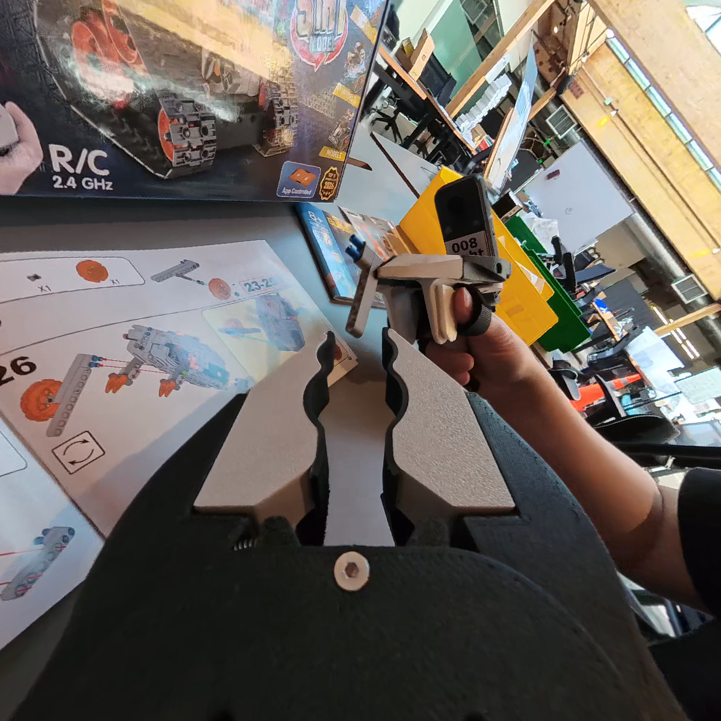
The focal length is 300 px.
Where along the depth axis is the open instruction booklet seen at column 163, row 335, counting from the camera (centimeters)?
15.2 cm
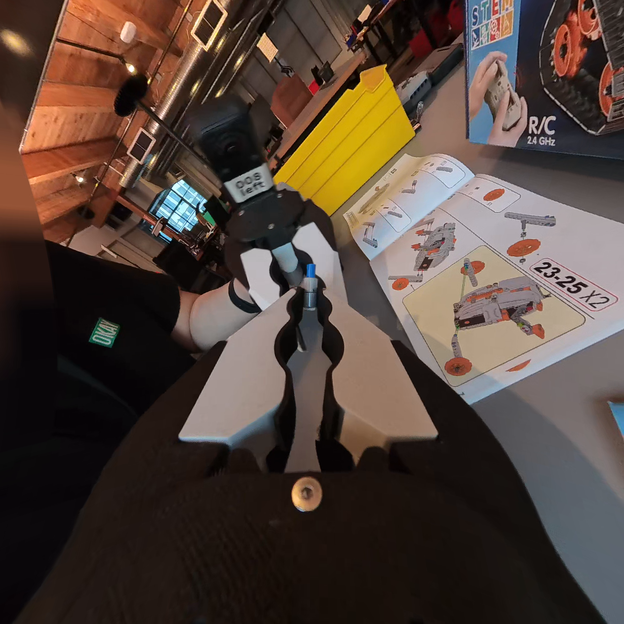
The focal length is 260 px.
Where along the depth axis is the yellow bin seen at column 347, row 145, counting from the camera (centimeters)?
41.0 cm
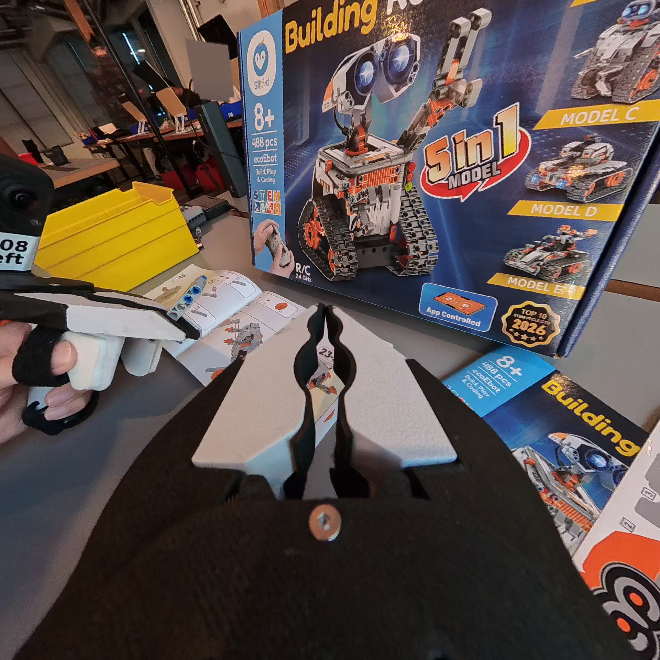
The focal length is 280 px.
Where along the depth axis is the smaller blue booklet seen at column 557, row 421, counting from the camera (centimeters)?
16.8 cm
